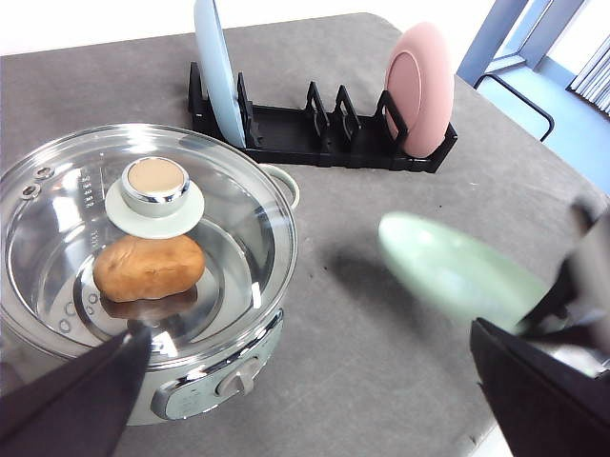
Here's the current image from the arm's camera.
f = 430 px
Q: What's the camera depth reading for the potato near (x=149, y=268)? Roughly is fine. Answer in a sentence.
A: From where the picture was taken, the potato near (x=149, y=268) is about 381 mm away.
Q: Can you tell me whether the black rack near (x=315, y=138) or the blue plate near (x=217, y=67) is closer to the camera? Answer in a sentence.
A: For the black rack near (x=315, y=138) versus the blue plate near (x=217, y=67), closer to the camera is the blue plate.
Q: Not the pixel distance, the real one: how far is the potato near (x=149, y=268) from the pink plate near (x=419, y=86)? Roughly is fine. Answer in a sentence.
A: distance from the potato near (x=149, y=268) to the pink plate near (x=419, y=86) is roughly 448 mm
Q: How much distance separates the camera from the point at (x=439, y=82)? Roughly is fine. Answer in a sentence.
A: Looking through the camera, the point at (x=439, y=82) is about 596 mm away.
Q: Could you estimate how far the pink plate near (x=419, y=86) is from the camera? Roughly is fine. Answer in a sentence.
A: The pink plate near (x=419, y=86) has a depth from the camera of 621 mm.
Q: How far is the black rack near (x=315, y=138) from the blue plate near (x=217, y=67)? Roughly is fine. Answer in a sentence.
A: Going straight from the black rack near (x=315, y=138) to the blue plate near (x=217, y=67) covers 237 mm.
Q: the point at (x=85, y=127) or the point at (x=455, y=441) nearer to camera
Answer in a sentence.
A: Out of the point at (x=85, y=127) and the point at (x=455, y=441), closest to the camera is the point at (x=455, y=441).
Q: Calculate the distance from the point at (x=434, y=57) to the point at (x=85, y=127). Roughly is fine. Answer in a sentence.
A: The vector from the point at (x=434, y=57) to the point at (x=85, y=127) has a length of 488 mm.
